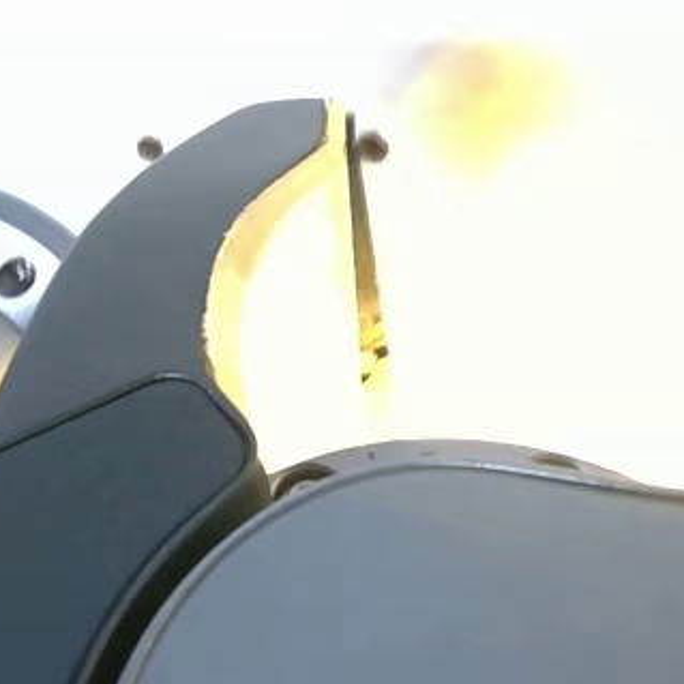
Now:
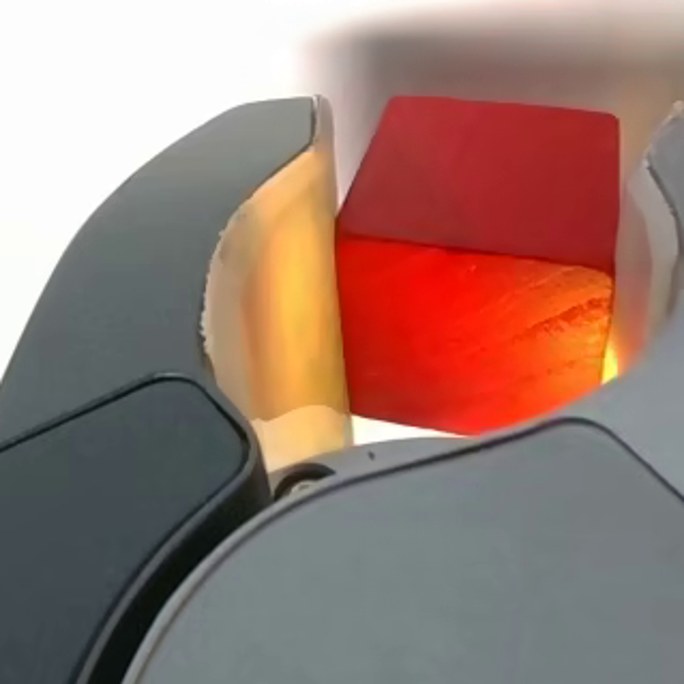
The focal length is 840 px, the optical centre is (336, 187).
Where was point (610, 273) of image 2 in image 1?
out of view
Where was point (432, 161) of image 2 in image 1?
out of view
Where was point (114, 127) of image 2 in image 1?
out of view
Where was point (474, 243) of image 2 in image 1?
out of view
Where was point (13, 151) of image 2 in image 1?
out of view
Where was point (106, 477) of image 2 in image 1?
on the gripper
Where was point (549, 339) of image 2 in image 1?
out of view
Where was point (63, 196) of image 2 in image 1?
out of view
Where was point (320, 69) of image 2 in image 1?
out of view
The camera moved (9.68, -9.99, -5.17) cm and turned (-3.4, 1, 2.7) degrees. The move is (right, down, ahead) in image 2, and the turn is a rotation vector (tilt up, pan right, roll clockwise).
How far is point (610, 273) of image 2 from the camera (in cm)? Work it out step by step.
Same point in image 1: out of view, so can't triangulate
Estimated depth ≈ 10.6 cm
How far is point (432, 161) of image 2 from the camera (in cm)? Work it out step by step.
Same point in image 1: out of view, so can't triangulate
Estimated depth ≈ 12.6 cm
